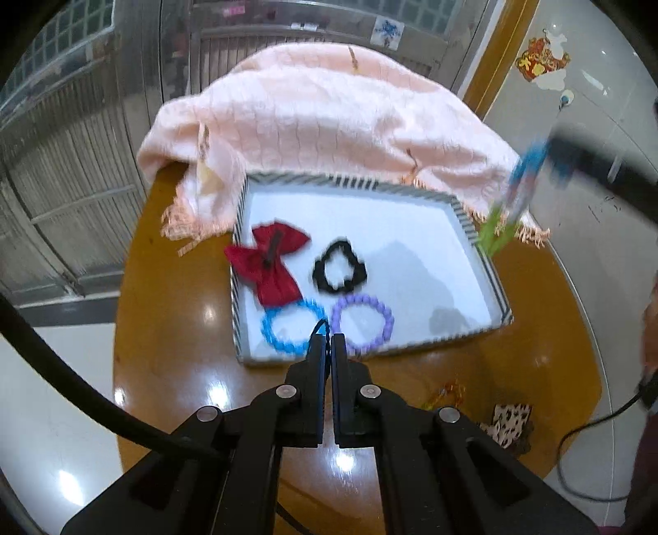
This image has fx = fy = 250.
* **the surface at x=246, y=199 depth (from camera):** 28.5cm
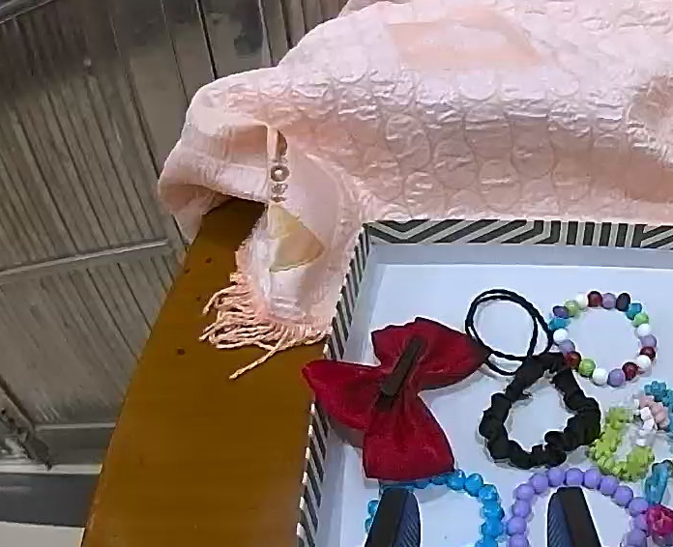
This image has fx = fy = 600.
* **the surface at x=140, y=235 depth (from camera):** 89.6cm
